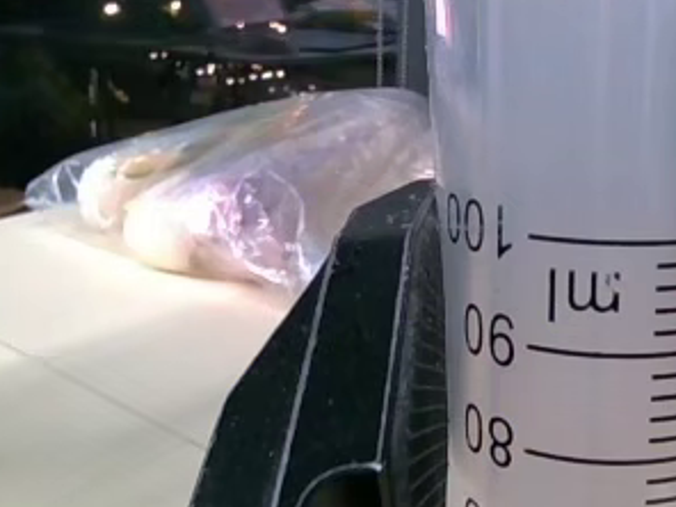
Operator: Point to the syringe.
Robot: x=606, y=311
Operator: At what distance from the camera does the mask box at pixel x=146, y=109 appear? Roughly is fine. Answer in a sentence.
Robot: This image doesn't seem to have a mask box in it.
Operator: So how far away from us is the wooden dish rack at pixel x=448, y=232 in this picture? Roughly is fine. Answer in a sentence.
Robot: This photo doesn't show any wooden dish rack.
